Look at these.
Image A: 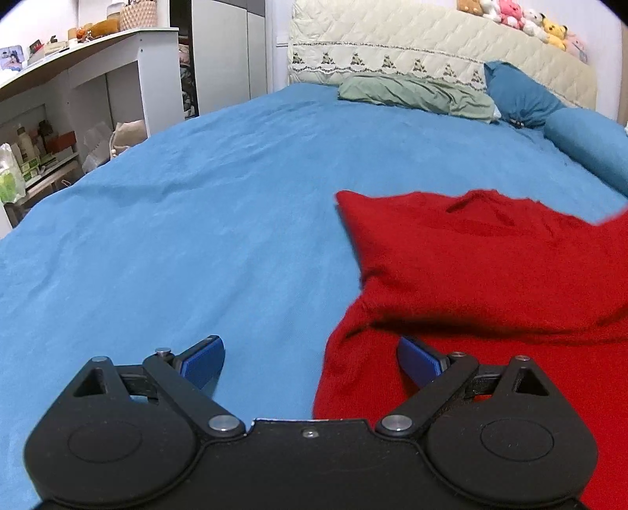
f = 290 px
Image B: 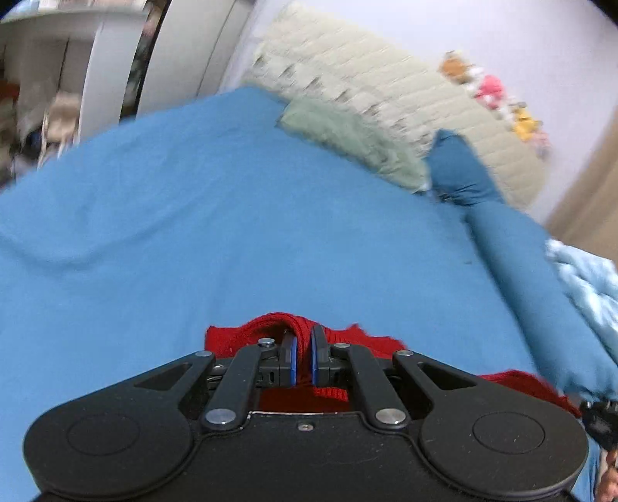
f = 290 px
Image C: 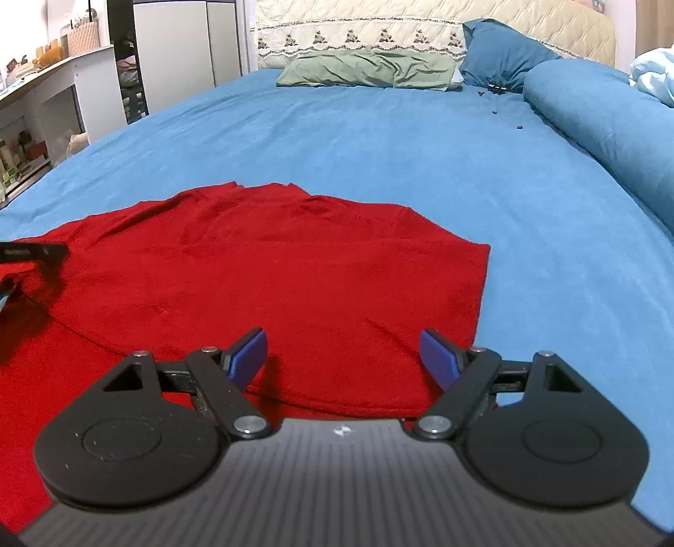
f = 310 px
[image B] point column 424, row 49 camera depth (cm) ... 102.2
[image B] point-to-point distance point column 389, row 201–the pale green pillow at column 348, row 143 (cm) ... 30.6
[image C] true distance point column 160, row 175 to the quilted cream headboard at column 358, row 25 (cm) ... 118.0
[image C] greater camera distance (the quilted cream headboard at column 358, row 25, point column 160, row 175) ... quilted cream headboard at column 358, row 25
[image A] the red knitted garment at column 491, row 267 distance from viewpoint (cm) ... 18.8
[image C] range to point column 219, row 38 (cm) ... 116.4
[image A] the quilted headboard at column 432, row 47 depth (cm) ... 98.2
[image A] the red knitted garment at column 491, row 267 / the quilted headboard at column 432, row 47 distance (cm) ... 139.7
